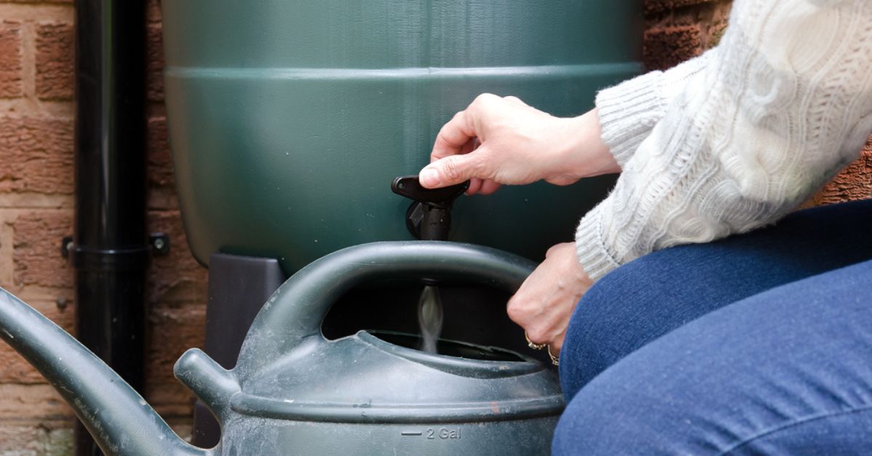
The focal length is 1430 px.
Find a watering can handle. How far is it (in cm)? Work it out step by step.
Pixel: (361, 269)
Opposite edges: (253, 322), (531, 261)
Size in the image = √((531 − 253)² + (322 − 261)²) = 285 px
Real size ≈ 24.0 cm
Depth = focal length × real size / size in the image = 1430 × 24.0 / 285 = 120.4 cm
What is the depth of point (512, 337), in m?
1.407
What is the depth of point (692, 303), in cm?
105.0
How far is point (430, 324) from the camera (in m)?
1.292
